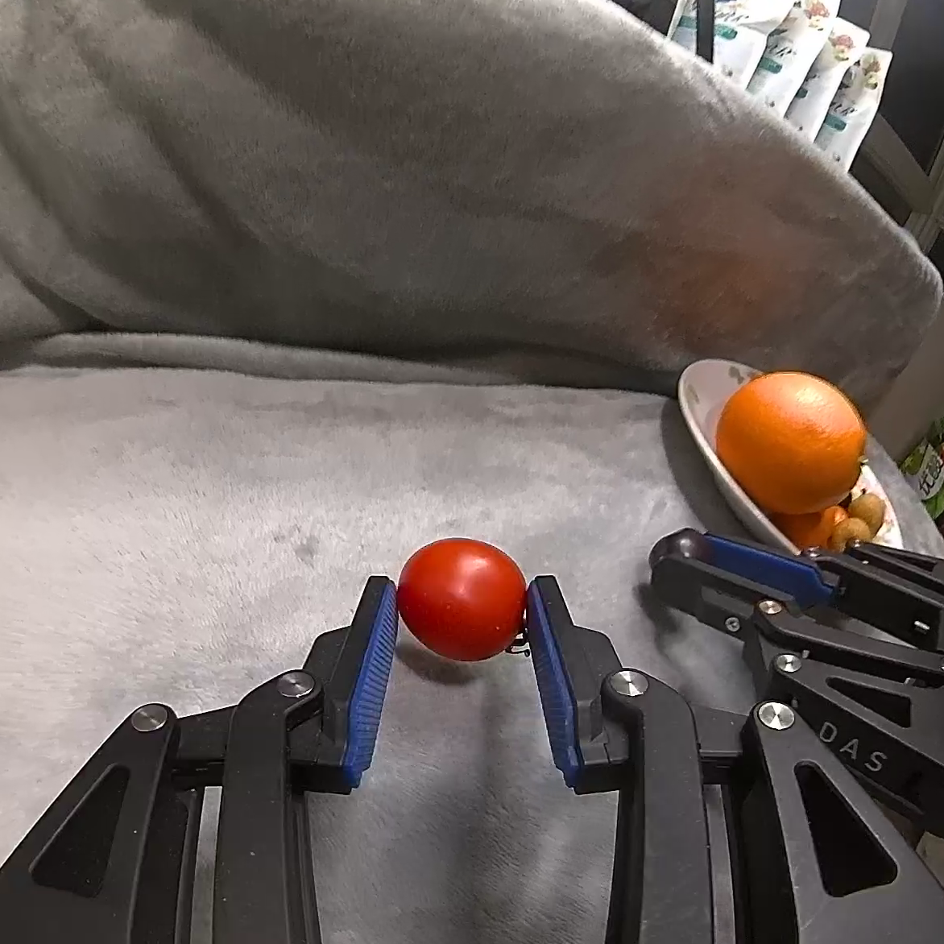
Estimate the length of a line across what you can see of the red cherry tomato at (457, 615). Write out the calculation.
Physical size ≈ 3.0 cm
Edges: (451, 658), (470, 539)
Size in pixels = √((470 - 451)² + (658 - 539)²) = 121 px
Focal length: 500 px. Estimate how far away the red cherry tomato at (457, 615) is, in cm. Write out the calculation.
Distance from the camera = focal length · physical size / size in pixels = 500 · 3.0 / 121 = 12.4 cm
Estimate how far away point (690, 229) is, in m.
0.202
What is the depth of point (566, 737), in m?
0.070
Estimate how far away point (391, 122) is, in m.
0.145
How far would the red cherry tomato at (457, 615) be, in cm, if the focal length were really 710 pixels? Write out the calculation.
Distance from the camera = focal length · physical size / size in pixels = 710 · 3.0 / 121 = 17.6 cm
